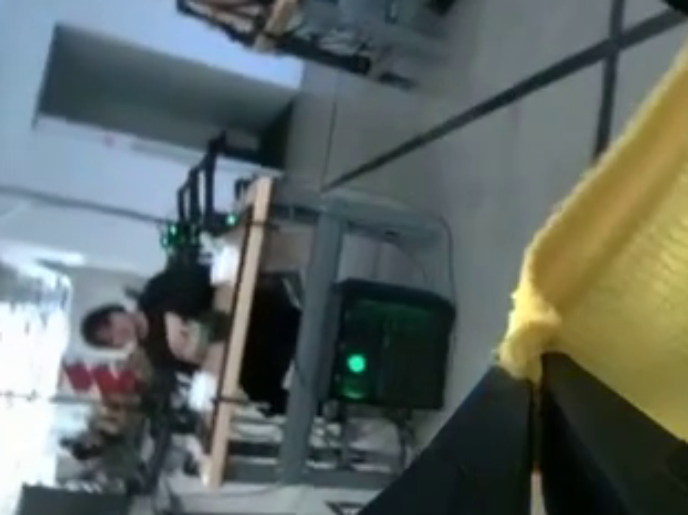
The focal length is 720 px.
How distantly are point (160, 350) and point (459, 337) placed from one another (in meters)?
1.317

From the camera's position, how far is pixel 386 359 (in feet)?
8.994

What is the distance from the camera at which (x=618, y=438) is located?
0.072 metres

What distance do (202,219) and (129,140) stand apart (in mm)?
1358

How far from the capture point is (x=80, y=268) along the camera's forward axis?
3.911m

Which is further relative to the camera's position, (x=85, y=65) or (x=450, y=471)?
(x=85, y=65)

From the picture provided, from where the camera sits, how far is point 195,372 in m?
3.079

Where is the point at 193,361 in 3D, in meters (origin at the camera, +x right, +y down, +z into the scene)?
(-0.608, 0.434, 3.117)

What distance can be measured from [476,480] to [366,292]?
2.695 metres

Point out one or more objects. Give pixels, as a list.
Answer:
- yellow towel (527, 328)

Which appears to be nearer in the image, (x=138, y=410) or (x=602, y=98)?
(x=602, y=98)

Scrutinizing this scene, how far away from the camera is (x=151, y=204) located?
412.6cm

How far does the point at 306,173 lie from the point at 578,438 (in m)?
4.738

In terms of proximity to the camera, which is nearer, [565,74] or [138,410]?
[565,74]

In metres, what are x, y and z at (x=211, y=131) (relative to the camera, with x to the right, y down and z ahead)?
(-0.785, -0.769, 4.573)

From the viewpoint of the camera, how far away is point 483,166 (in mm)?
2716

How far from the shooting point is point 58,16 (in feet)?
13.361

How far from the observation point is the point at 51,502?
3.523 metres
